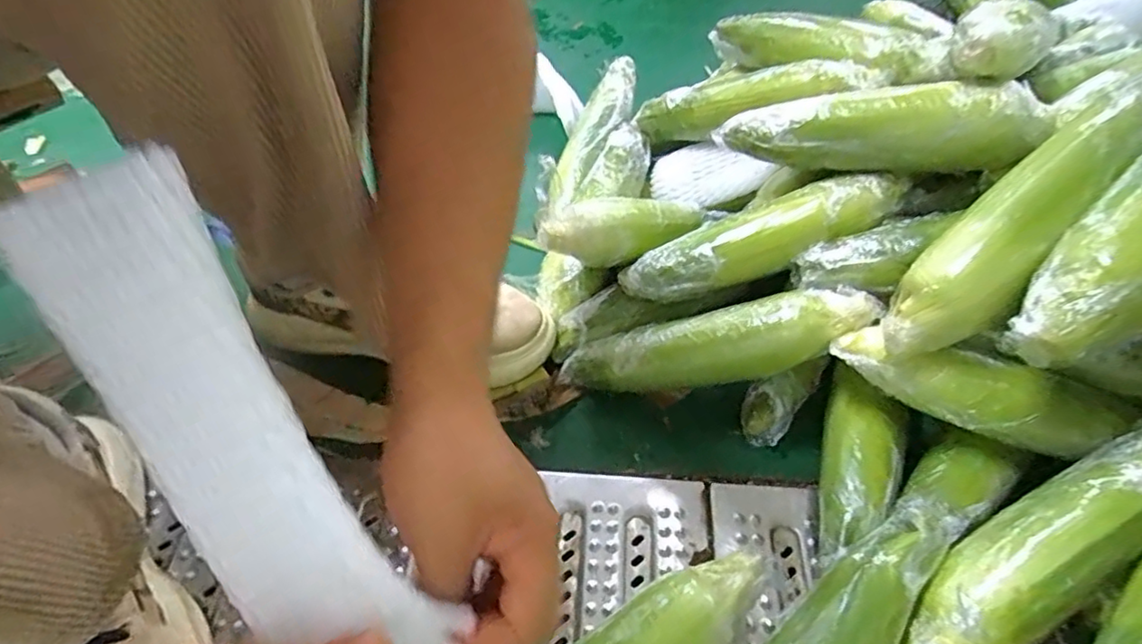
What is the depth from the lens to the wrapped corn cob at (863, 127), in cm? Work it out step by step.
Edge pixels: (718, 129), (1055, 129)
Real span across the line of sight ≈ 23.8 cm
Span in the image = 1055 - 718 = 337 px
Focal length ≈ 620 px
Distance from the camera = focal length · real span / span in the image = 620 · 23.8 / 337 = 43.8 cm
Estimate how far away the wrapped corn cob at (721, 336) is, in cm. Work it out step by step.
Edge pixels: (562, 383), (882, 307)
Real span across the line of sight ≈ 24.7 cm
Span in the image = √((882 - 562)² + (383 - 307)²) = 329 px
Distance from the camera = focal length · real span / span in the image = 620 · 24.7 / 329 = 46.5 cm
